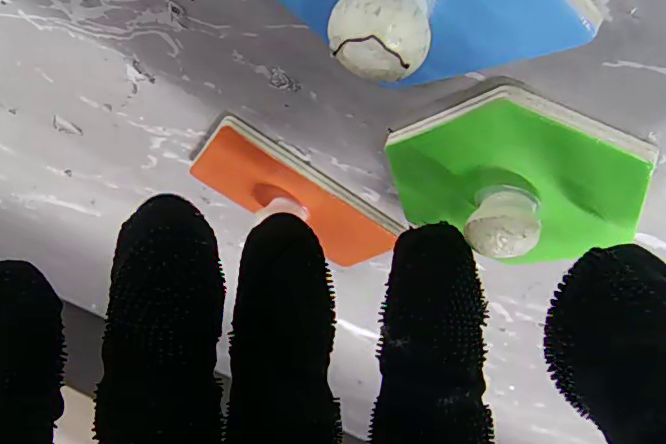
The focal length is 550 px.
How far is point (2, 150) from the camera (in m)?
0.197
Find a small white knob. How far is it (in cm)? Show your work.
Pixel: (502, 226)
Edges: (496, 258), (513, 188)
Size in the image = sqrt((513 - 496)**2 + (258 - 188)**2) = 72 px
True size ~ 1.4 cm
Depth = focal length * true size / size in the image = 550 * 1.4 / 72 = 10.7 cm
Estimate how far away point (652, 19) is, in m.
0.070
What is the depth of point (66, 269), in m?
0.322
